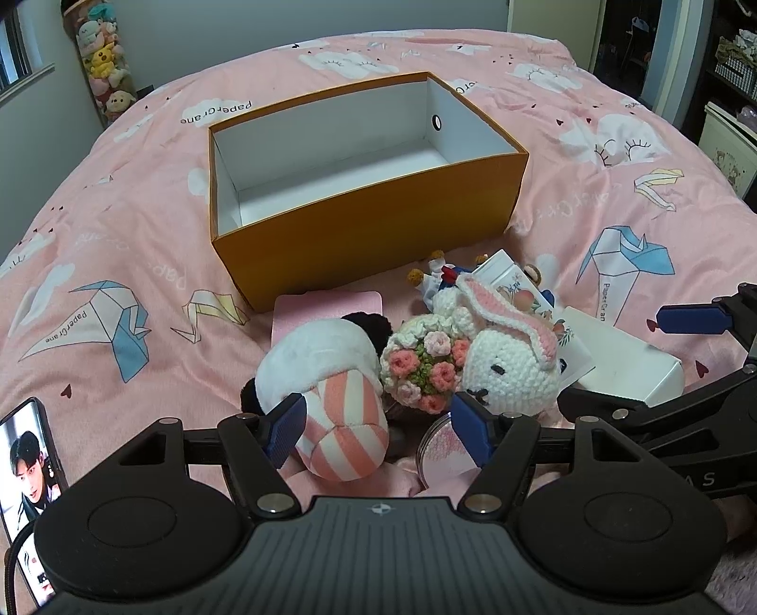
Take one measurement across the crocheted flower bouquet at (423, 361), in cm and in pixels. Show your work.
Actual span ≈ 6.0 cm
Edge pixels: (409, 407), (438, 315)
Apparent span = √((438 - 409)² + (407 - 315)²) = 96 px
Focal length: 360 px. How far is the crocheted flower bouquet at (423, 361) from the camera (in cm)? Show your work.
Depth = focal length · actual span / apparent span = 360 · 6.0 / 96 = 22.5 cm
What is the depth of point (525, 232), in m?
0.361
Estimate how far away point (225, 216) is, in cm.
32.7
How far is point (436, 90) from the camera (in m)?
0.391
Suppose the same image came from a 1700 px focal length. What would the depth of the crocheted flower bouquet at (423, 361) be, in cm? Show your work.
Depth = focal length · actual span / apparent span = 1700 · 6.0 / 96 = 106.2 cm
